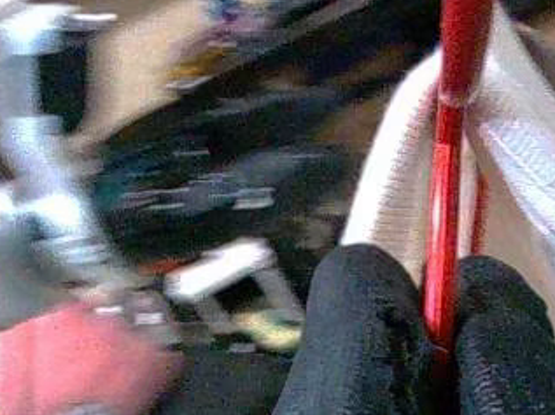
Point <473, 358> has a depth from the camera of 0.070 metres.
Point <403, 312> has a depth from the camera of 0.076 metres.
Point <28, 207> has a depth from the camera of 0.312 metres.
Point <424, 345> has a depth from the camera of 0.073 metres.
